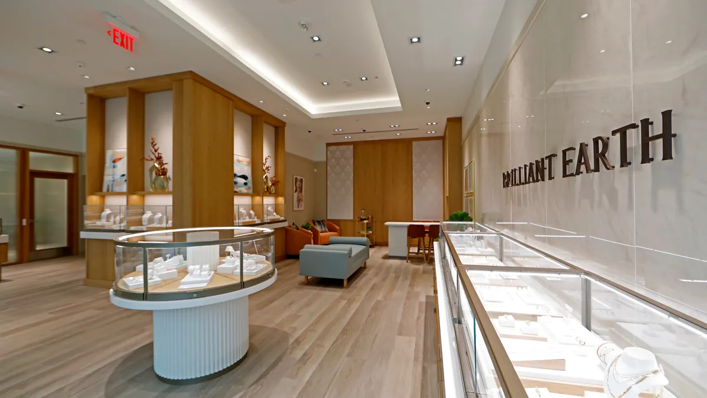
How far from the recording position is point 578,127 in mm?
1598

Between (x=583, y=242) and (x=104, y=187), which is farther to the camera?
(x=104, y=187)

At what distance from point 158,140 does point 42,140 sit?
5.46m

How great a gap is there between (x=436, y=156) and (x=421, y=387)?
845cm

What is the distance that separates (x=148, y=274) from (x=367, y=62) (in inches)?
185

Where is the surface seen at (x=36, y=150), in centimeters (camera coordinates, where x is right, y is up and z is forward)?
(-846, 129, 799)

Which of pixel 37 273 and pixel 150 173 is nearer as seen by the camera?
pixel 150 173

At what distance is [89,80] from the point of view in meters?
5.16

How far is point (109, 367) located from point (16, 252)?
8.11 metres

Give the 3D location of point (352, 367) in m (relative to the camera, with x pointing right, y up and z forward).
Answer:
(-0.01, -1.54, 2.74)

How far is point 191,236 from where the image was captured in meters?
2.54

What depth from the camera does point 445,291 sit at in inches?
80.6

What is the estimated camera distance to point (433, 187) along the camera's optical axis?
1002 cm

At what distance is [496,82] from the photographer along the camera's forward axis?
3.48 meters

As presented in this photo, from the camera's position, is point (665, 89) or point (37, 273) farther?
point (37, 273)

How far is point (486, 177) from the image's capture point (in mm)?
4195

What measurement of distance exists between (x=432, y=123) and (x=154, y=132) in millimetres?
6488

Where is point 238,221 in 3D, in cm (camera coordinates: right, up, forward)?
(-234, -46, 611)

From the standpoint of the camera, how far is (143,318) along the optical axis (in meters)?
3.91

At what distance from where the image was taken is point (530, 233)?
238 cm

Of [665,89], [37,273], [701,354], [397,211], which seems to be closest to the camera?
[701,354]

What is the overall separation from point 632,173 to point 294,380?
265 centimetres

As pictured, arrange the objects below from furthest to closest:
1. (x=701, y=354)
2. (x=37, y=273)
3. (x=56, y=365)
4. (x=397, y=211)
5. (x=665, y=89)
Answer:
(x=397, y=211)
(x=37, y=273)
(x=56, y=365)
(x=665, y=89)
(x=701, y=354)
